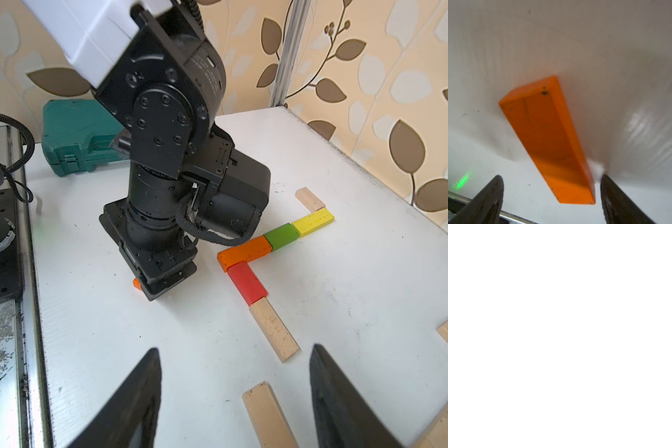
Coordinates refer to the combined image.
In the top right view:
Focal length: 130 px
Q: What depth does the camera see pixel (504, 137) at?
A: 9.1 centimeters, roughly.
Q: Not the pixel distance, the real one: how far is pixel (644, 182) from pixel (470, 126)?
A: Best guess: 13.1 centimeters.
Q: Depth comparison between pixel (497, 165) and pixel (567, 40): which is farther?
A: Pixel (497, 165), I'd say.
